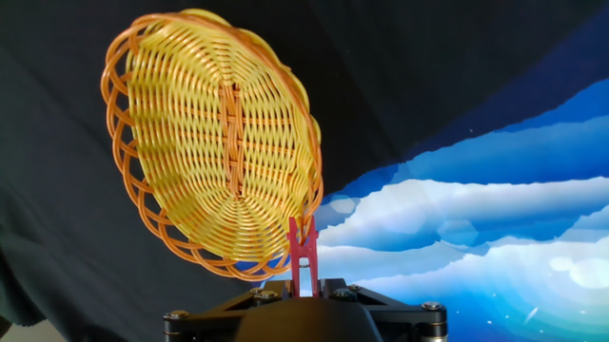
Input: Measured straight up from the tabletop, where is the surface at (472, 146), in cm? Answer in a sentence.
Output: The surface at (472, 146) is 0.0cm above the tabletop.
